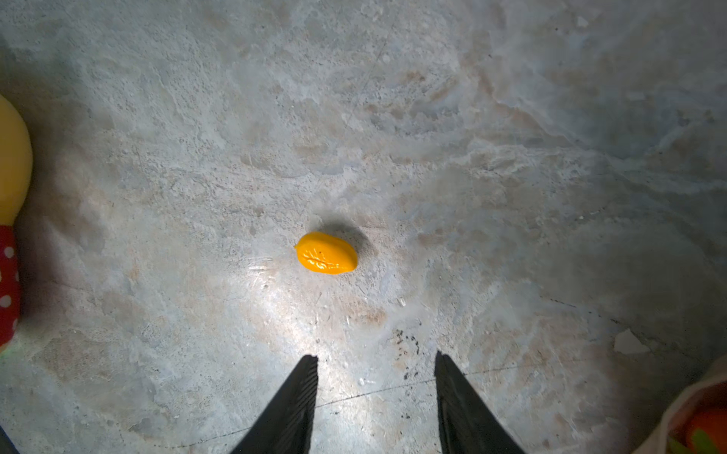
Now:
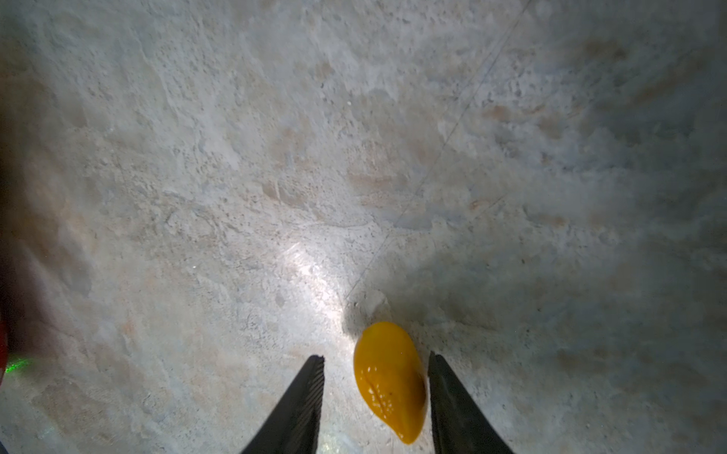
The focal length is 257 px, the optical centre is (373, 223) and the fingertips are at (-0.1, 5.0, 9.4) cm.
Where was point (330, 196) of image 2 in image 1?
[284, 160]
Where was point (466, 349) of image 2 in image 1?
[369, 243]
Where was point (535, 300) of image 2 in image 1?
[402, 206]
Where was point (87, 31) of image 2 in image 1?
[120, 70]
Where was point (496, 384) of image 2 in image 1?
[388, 262]
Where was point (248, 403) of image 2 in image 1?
[229, 313]
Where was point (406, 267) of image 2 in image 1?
[331, 197]
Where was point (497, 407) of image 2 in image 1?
[391, 277]
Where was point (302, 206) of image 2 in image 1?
[266, 167]
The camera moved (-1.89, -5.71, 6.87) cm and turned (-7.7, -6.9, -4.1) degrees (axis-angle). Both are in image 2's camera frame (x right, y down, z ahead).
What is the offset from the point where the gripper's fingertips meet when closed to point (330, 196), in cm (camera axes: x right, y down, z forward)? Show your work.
Same point in image 1: (284, 160)
Lens distortion: small
Without the rotation = (284, 160) rotated by (7.7, 6.9, 4.1) degrees = (320, 119)
Parallax in y = 119 - 196 = -77 px
Pixels from centre = 119 - 223 = -104 px
Depth = (focal length * move down - pixels from centre * move ahead) / parallax = (257 * (-5.71) - (-104) * 6.87) / (-77) = (-1467.47 - (-714.48)) / (-77) = -752.99 / (-77) = 9.8 cm
Right of the camera = (x - centre x) * depth / focal length = (330 - 373) * 9.8 / 257 = -1.6 cm
Down from the camera = (y - centre y) * depth / focal length = (196 - 223) * 9.8 / 257 = -1.0 cm
From the fingertips = (right, down, depth) - fingertips = (-1.6, -1.0, 9.8) - (-0.1, 5.0, 9.4) = (-1.5, -6.0, 0.4) cm
Between the fingers? no
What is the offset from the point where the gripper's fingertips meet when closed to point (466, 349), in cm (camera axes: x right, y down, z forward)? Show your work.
Same point in image 1: (369, 243)
Lens distortion: small
Without the rotation = (369, 243) rotated by (7.7, 6.9, 4.1) degrees = (400, 209)
Parallax in y = 209 - 349 = -140 px
Pixels from centre = 209 - 223 = -14 px
Depth = (focal length * move down - pixels from centre * move ahead) / parallax = (257 * (-5.71) - (-14) * 6.87) / (-140) = (-1467.47 - (-96.18)) / (-140) = -1371.29 / (-140) = 9.8 cm
Right of the camera ≈ 3.5 cm
Down from the camera ≈ 4.5 cm
From the fingertips = (right, down, depth) - fingertips = (3.5, 4.5, 9.8) - (-0.1, 5.0, 9.4) = (3.6, -0.5, 0.4) cm
Between the fingers? maybe
